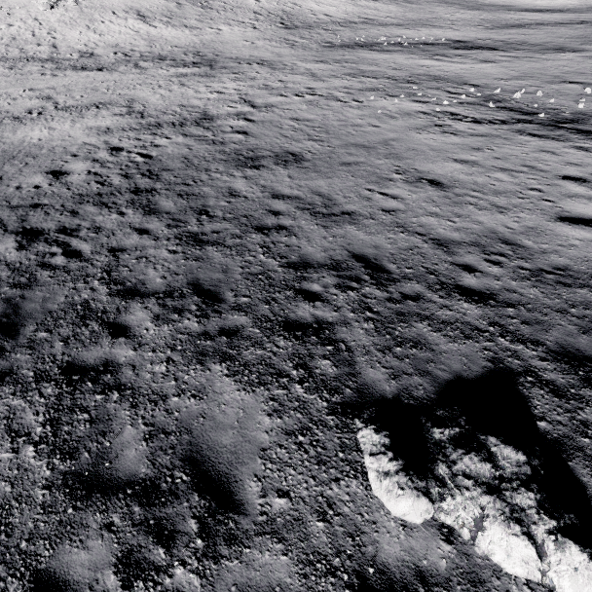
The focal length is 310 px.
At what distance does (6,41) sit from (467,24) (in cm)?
5758

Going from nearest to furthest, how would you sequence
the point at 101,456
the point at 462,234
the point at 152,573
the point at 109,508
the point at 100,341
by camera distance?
the point at 152,573
the point at 109,508
the point at 101,456
the point at 100,341
the point at 462,234

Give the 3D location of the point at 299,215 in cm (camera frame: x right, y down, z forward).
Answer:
(12, -257, 996)

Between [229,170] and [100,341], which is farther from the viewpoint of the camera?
[229,170]

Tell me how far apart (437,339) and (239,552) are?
4.75 meters

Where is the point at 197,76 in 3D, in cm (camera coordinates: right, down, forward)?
(-802, -1788, 2540)

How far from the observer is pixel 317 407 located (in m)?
5.10

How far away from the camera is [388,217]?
9.76 metres

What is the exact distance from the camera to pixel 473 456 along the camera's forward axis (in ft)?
13.9

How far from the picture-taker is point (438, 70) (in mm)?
24309

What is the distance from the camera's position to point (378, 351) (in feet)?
19.5

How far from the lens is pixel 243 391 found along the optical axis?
17.6ft

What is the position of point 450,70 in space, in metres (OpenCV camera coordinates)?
(12.16, -17.72, 24.17)

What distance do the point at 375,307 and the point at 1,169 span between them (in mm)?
17746

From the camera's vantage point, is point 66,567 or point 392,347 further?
point 392,347

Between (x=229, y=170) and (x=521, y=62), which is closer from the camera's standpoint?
(x=229, y=170)

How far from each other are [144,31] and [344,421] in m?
52.4

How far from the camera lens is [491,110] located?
16.9 m

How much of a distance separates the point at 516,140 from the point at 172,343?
16500 millimetres

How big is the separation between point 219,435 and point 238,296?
322 cm

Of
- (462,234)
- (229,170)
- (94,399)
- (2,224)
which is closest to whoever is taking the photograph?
(94,399)

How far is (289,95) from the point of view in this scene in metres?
20.7

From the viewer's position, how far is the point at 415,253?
8.32 metres
